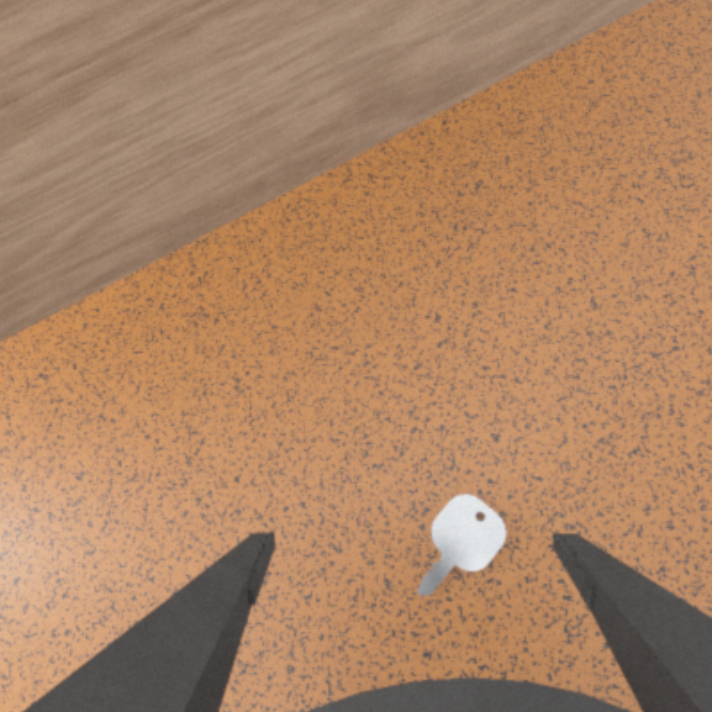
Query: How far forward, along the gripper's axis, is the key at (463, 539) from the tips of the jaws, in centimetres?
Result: 4.9 cm or so.
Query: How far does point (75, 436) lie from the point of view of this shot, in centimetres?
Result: Around 23.2 cm.
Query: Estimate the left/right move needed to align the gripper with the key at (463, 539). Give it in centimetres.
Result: I'd say 2.5 cm right.
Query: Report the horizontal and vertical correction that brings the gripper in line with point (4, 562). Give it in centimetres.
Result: Adjust 18.3 cm left and 5.9 cm down.
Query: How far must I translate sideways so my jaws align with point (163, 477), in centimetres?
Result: Roughly 11.2 cm left for point (163, 477).
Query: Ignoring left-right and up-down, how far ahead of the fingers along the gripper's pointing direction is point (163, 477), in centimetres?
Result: Roughly 8.2 cm ahead of the tips.
